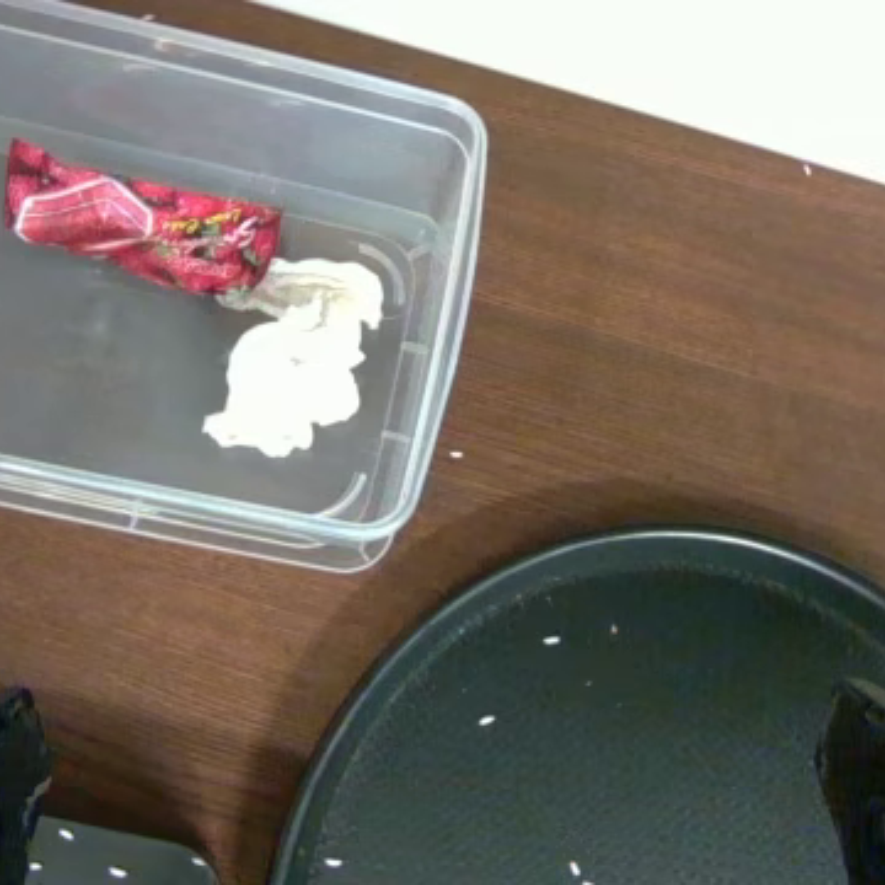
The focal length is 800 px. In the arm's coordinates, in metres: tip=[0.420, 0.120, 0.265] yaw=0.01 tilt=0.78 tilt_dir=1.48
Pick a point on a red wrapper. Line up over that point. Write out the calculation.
Red wrapper: at (195, 242)
Where the gripper would land: (373, 711)
Offset right in the picture ≈ -0.094 m
Offset up in the picture ≈ 0.212 m
Picture right, in the arm's axes = (cos(yaw), sin(yaw)) = (cos(0.01), sin(0.01)) = (1.000, 0.010)
Picture up, in the arm's axes = (-sin(yaw), cos(yaw)) = (-0.010, 1.000)
Move = offset right × picture right + offset up × picture up = -0.094 × (1.000, 0.010) + 0.212 × (-0.010, 1.000) = (-0.096, 0.211) m
Goal = tip + move = (0.420, 0.120) + (-0.096, 0.211) = (0.324, 0.331) m
Length of the move = √((-0.096)² + 0.211²) = 0.232 m
Lined up before the move (within 0.02 m)? 0.232 ≥ 0.02, so no
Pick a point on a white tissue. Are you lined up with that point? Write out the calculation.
White tissue: at (320, 296)
Where the gripper would land: (373, 711)
Offset right in the picture ≈ -0.033 m
Offset up in the picture ≈ 0.183 m
Picture right, in the arm's axes = (cos(yaw), sin(yaw)) = (cos(0.01), sin(0.01)) = (1.000, 0.010)
Picture up, in the arm's axes = (-sin(yaw), cos(yaw)) = (-0.010, 1.000)
Move = offset right × picture right + offset up × picture up = -0.033 × (1.000, 0.010) + 0.183 × (-0.010, 1.000) = (-0.035, 0.183) m
Goal = tip + move = (0.420, 0.120) + (-0.035, 0.183) = (0.385, 0.303) m
Length of the move = √((-0.035)² + 0.183²) = 0.186 m
Lined up (within 0.02 m)? 0.186 ≥ 0.02, so no
